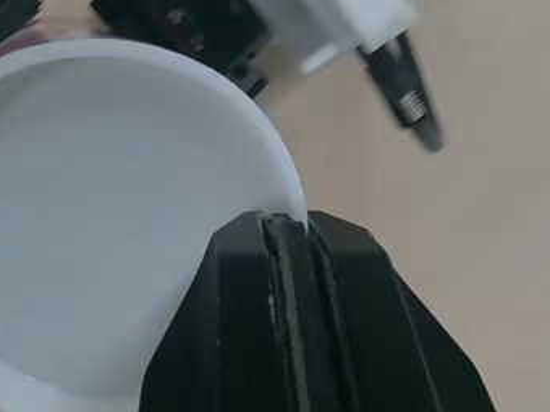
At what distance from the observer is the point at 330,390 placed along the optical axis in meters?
0.063

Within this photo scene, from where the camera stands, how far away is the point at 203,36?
6.71 inches

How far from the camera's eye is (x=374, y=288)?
2.83 inches

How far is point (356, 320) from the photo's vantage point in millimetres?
67

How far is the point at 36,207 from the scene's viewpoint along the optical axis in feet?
0.327

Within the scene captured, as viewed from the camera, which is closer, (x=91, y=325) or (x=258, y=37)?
(x=91, y=325)

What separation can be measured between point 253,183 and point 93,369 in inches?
1.63

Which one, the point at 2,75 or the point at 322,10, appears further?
the point at 322,10

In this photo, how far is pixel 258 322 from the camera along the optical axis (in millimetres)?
67

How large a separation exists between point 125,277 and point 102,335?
1.1 cm

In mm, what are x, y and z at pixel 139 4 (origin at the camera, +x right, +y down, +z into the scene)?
(-36, -54, 164)

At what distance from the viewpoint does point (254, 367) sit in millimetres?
63

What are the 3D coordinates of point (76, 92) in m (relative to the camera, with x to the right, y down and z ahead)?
(-0.030, -0.017, 0.094)

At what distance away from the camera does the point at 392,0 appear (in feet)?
0.477

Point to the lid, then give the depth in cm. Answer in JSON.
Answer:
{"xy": [62, 231], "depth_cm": 10.2}

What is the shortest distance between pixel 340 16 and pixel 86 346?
91 millimetres

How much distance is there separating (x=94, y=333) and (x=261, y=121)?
0.045 m

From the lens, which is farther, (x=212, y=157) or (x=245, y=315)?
(x=212, y=157)
